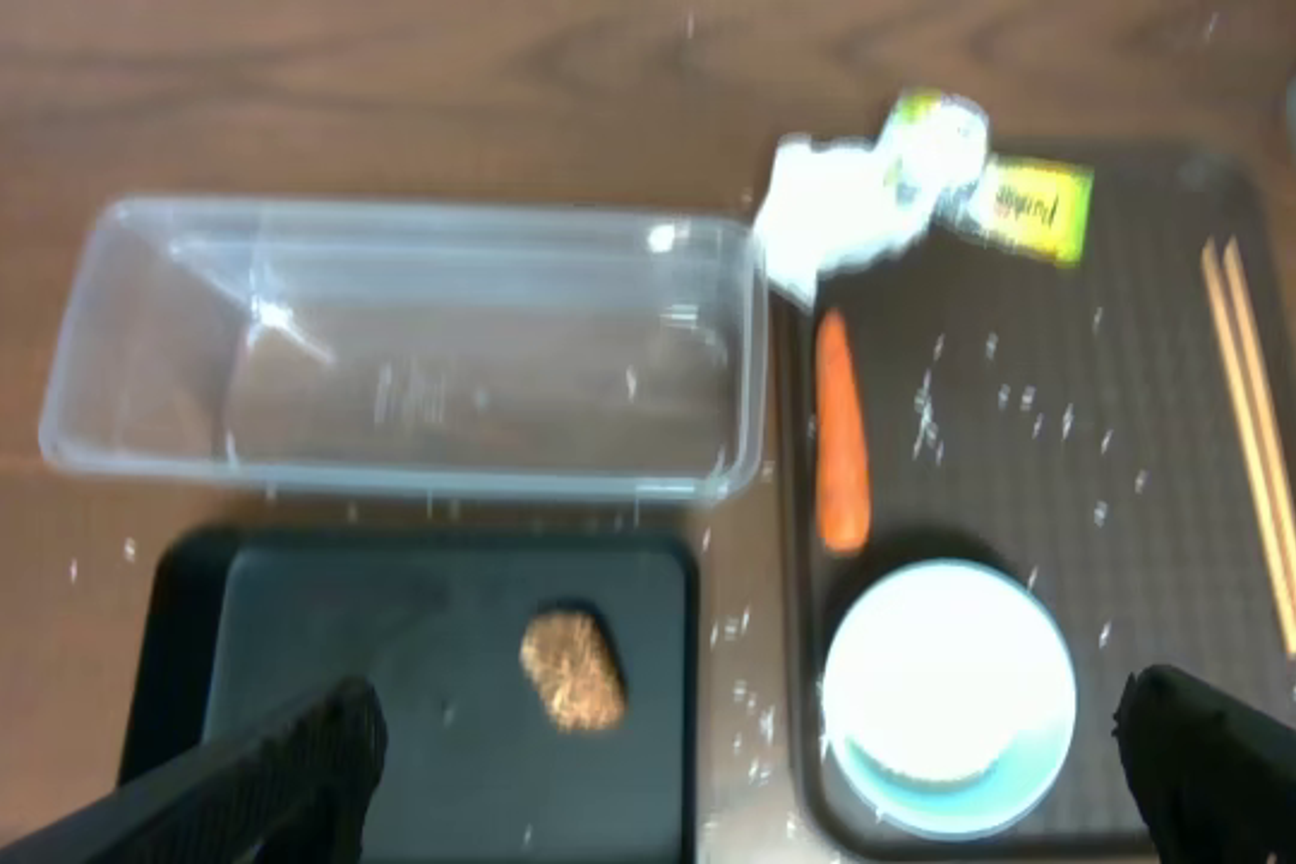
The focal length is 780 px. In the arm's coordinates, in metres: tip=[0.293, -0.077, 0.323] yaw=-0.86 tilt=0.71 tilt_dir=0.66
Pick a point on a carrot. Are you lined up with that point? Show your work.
Carrot: at (841, 440)
Where the gripper would land, going straight down: (726, 652)
Gap right in the picture ~ 0.059 m
Gap up in the picture ~ 0.111 m
Picture right, in the arm's axes = (cos(yaw), sin(yaw)) = (cos(-0.86), sin(-0.86)) = (0.652, -0.758)
Picture up, in the arm's axes = (-sin(yaw), cos(yaw)) = (0.758, 0.652)
Move = gap right * picture right + gap up * picture up = 0.059 * (0.652, -0.758) + 0.111 * (0.758, 0.652) = (0.123, 0.028) m
Goal = tip + move = (0.293, -0.077) + (0.123, 0.028) = (0.416, -0.049) m
Length of the move = sqrt(0.123**2 + 0.028**2) = 0.126 m
Lined up (within 0.02 m)? 0.126 >= 0.02, so no
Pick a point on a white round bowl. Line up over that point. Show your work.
White round bowl: at (949, 670)
Where the gripper would land, going straight down: (726, 652)
Gap right in the picture ~ 0.115 m
Gap up in the picture ~ -0.008 m
Picture right, in the arm's axes = (cos(yaw), sin(yaw)) = (cos(-0.86), sin(-0.86)) = (0.652, -0.758)
Picture up, in the arm's axes = (-sin(yaw), cos(yaw)) = (0.758, 0.652)
Move = gap right * picture right + gap up * picture up = 0.115 * (0.652, -0.758) + (-0.008) * (0.758, 0.652) = (0.069, -0.092) m
Goal = tip + move = (0.293, -0.077) + (0.069, -0.092) = (0.362, -0.169) m
Length of the move = sqrt(0.069**2 + (-0.092)**2) = 0.115 m
Lined up already (within 0.02 m)? 0.115 >= 0.02, so no
